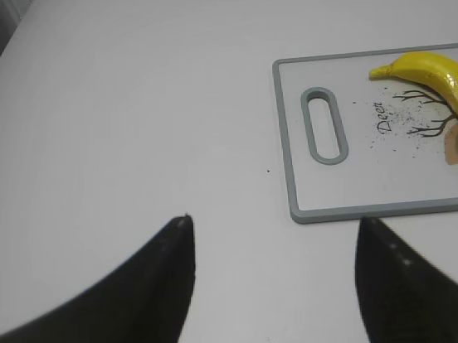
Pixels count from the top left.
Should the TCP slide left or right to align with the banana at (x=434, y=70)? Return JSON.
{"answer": "right"}
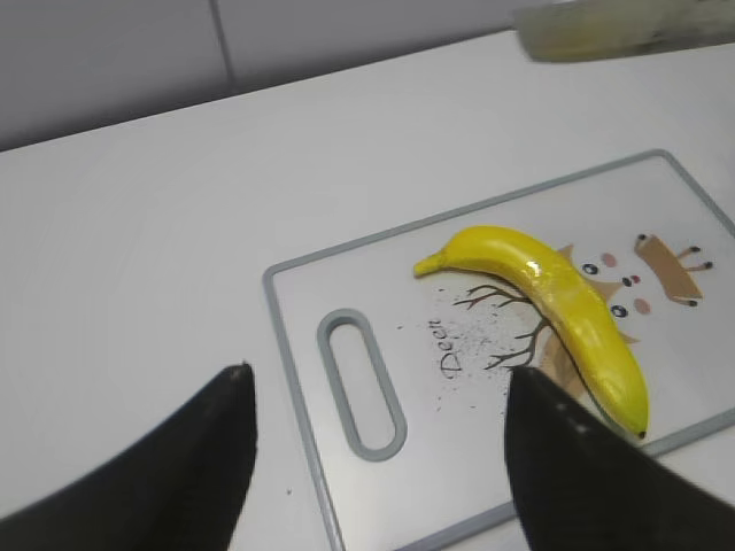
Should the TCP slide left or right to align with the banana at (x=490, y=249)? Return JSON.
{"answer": "right"}
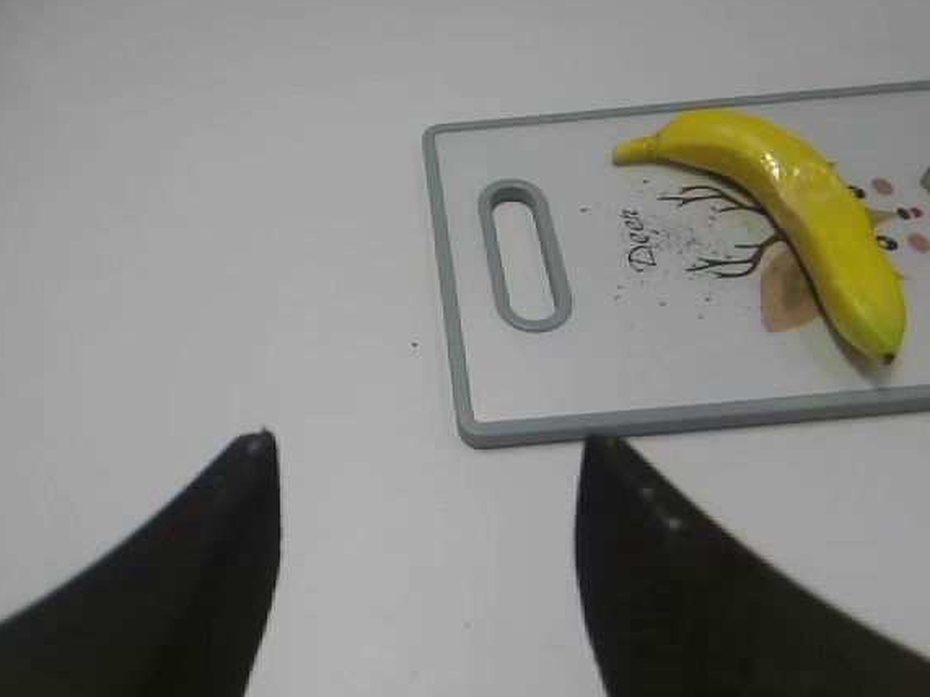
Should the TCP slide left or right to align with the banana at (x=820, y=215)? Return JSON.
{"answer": "right"}
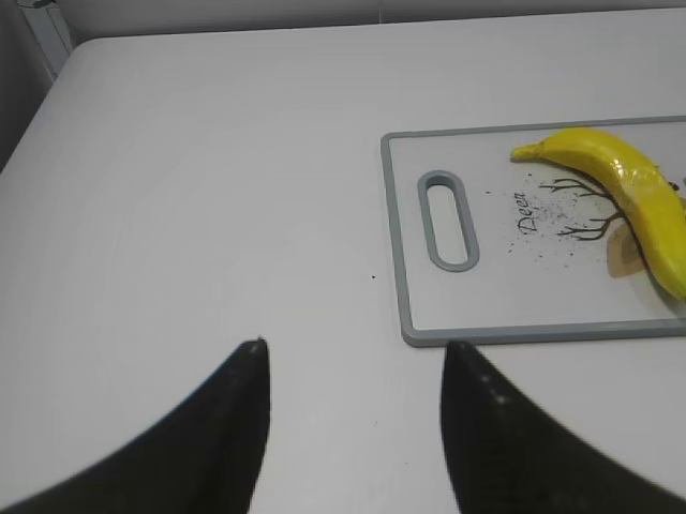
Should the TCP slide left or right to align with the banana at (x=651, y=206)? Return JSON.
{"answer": "right"}
